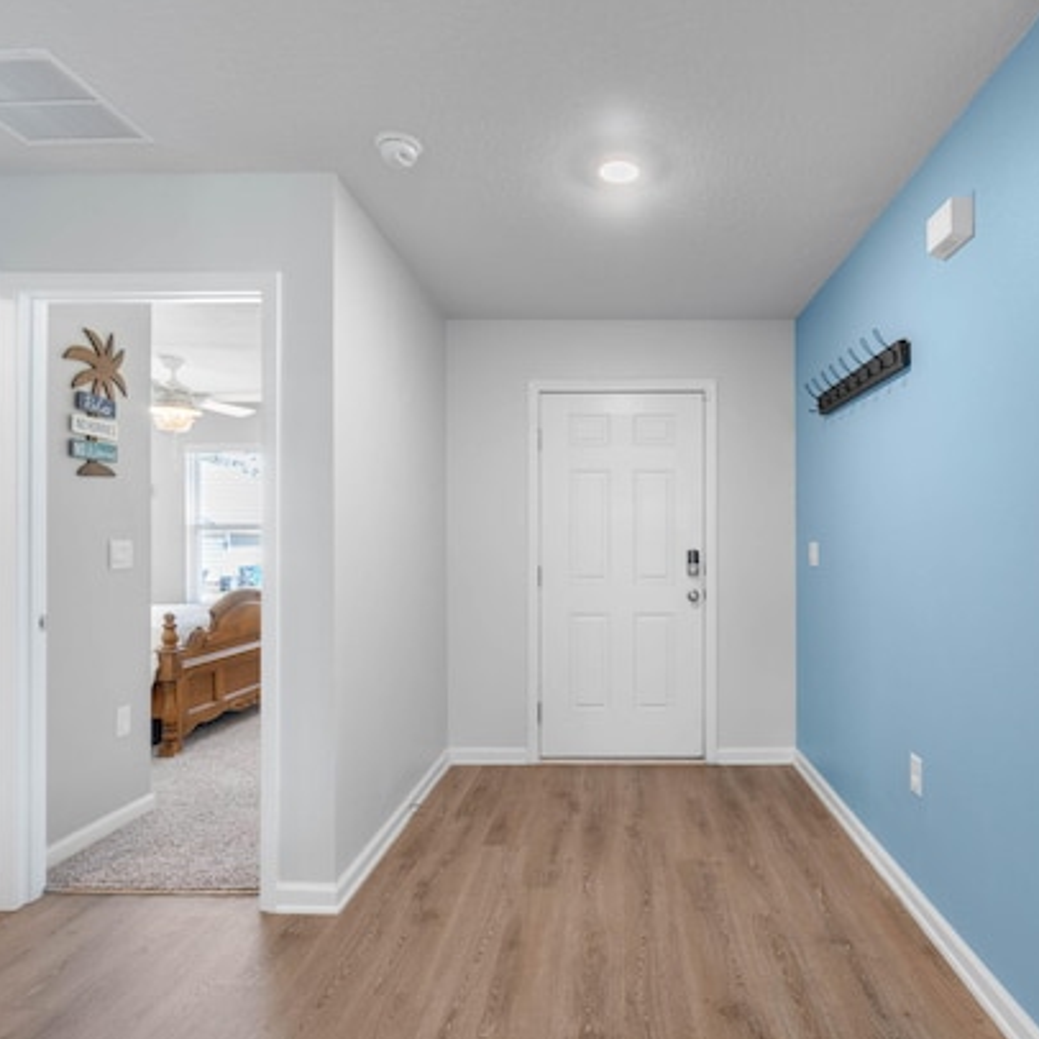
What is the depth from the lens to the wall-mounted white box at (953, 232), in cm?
210.0
